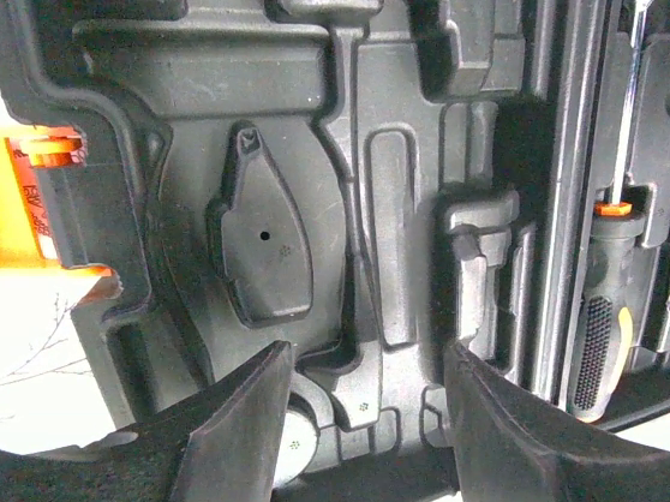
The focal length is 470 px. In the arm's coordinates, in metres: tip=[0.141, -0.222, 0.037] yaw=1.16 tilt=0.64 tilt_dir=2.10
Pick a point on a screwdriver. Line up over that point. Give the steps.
Screwdriver: pixel (605, 323)
Going straight down, the gripper lands at: (351, 336)
Error right in the image ~ 0.102 m
Error up in the image ~ -0.007 m, after correcting for the viewing angle (in raw pixels, the point is above the landing spot)
Image right, in the arm's axes = (cos(yaw), sin(yaw)) = (cos(1.16), sin(1.16)) = (0.399, 0.917)
Image up, in the arm's axes = (-sin(yaw), cos(yaw)) = (-0.917, 0.399)
Move = error right * image right + error up * image up = 0.102 * (0.399, 0.917) + (-0.007) * (-0.917, 0.399) = (0.047, 0.091) m
Goal = tip + move = (0.141, -0.222) + (0.047, 0.091) = (0.188, -0.131) m
Distance to move = sqrt(0.047**2 + 0.091**2) = 0.102 m
Lined up before the move (within 0.02 m)? 0.102 >= 0.02, so no
